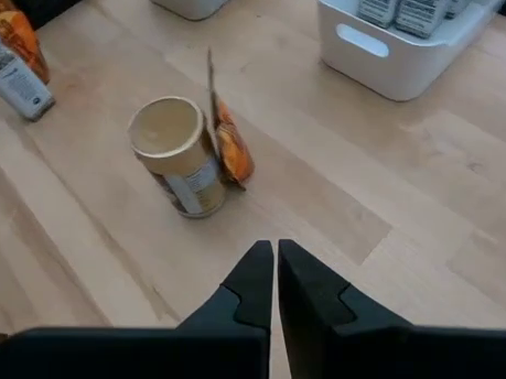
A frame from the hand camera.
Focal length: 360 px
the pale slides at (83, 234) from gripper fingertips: no pale slides in view
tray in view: YES
